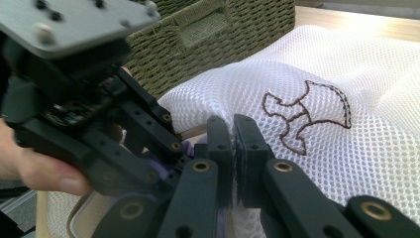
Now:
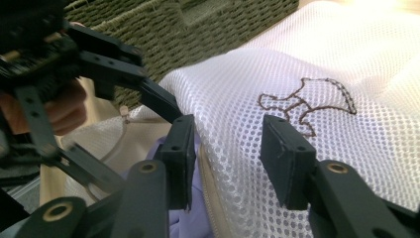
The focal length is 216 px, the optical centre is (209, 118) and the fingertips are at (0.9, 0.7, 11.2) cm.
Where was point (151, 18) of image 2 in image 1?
[151, 41]
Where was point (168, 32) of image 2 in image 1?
[168, 53]
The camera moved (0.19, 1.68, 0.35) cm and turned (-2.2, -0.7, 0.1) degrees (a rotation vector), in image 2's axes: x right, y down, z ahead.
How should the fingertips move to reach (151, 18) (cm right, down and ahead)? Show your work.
Match in image 1: (151, 41)
Lens distortion: small
With the camera's turn undone = (151, 41) rotated by (2.2, 0.7, -0.1) degrees = (153, 32)
Disparity in y = 32 - 18 = 14 px
Pixels from centre = 32 - 118 = -86 px
Depth = (focal length × move down - pixels from centre × move ahead) / disparity = (216 × 1.68 - (-86) × 0.35) / 14 = (362.88 - (-30.1)) / 14 = 392.98 / 14 = 28.1 cm
Right of the camera ≈ -7.7 cm
Down from the camera ≈ -13.1 cm
From the fingertips = (right, down, depth) - fingertips = (-7.7, -13.1, 28.1) - (0.9, 0.7, 11.2) = (-8.6, -13.8, 16.9) cm
Between the fingers? no
